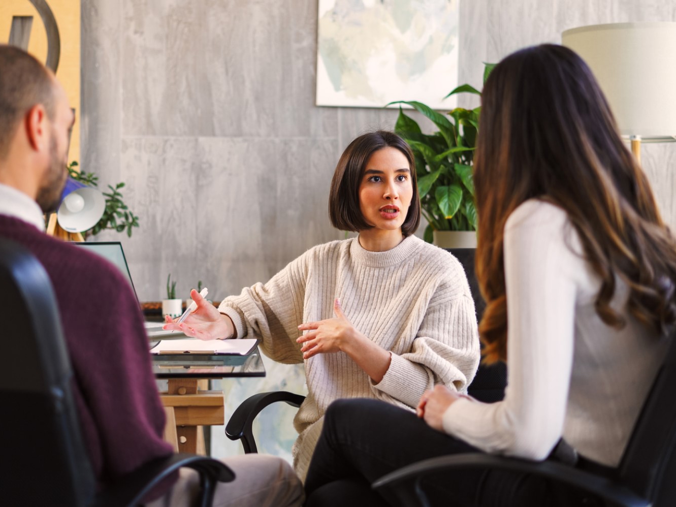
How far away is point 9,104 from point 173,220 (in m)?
2.59

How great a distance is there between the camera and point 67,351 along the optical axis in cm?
97

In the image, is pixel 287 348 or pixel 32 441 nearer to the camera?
pixel 32 441

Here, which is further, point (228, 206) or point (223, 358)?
point (228, 206)

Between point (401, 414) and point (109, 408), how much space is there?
565 millimetres

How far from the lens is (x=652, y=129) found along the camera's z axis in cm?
257

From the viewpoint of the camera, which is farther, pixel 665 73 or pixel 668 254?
pixel 665 73

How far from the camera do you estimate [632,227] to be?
3.90 feet

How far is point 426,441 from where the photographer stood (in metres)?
1.27

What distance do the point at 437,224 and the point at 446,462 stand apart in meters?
2.34

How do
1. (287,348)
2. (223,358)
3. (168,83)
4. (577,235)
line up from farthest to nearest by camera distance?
1. (168,83)
2. (287,348)
3. (223,358)
4. (577,235)

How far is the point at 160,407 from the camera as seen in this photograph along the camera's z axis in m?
1.13

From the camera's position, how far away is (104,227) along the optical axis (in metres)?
3.27

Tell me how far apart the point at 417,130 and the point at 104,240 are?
5.53 feet

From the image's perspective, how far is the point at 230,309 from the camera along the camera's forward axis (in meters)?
2.24

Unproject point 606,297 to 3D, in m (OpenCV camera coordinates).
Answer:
(0.43, 0.07, 1.13)

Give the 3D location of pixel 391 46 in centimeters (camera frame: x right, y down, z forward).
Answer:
(28, -107, 365)

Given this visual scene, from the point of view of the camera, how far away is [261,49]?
3.63m

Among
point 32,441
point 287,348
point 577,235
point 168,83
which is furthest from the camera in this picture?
point 168,83

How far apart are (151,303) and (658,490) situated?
2.81 meters

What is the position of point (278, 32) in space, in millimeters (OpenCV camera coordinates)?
(-310, -1143, 3623)

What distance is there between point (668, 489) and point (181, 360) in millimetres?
1128

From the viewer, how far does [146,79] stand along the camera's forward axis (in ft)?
11.7
